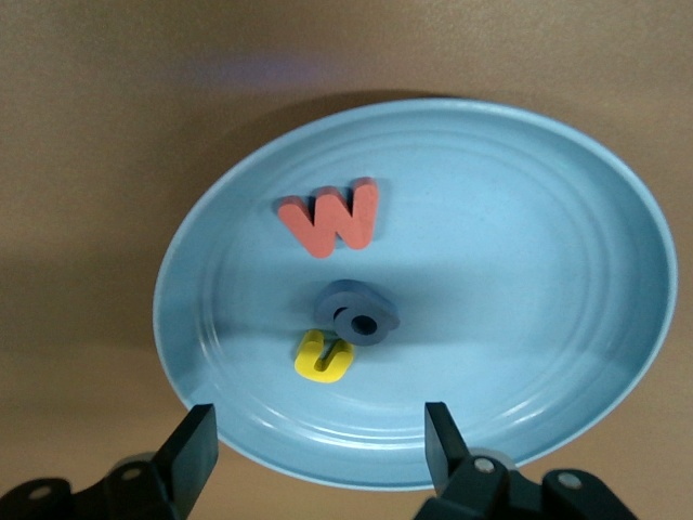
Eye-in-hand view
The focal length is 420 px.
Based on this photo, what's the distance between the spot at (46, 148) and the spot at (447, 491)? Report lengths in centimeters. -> 16.4cm
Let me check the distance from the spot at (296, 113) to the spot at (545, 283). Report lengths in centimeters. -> 12.0cm
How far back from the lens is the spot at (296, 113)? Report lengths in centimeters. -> 13.8cm
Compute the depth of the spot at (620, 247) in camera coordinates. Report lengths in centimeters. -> 15.5cm
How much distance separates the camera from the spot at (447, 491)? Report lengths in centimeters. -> 9.6cm
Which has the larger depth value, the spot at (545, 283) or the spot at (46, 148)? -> The spot at (545, 283)
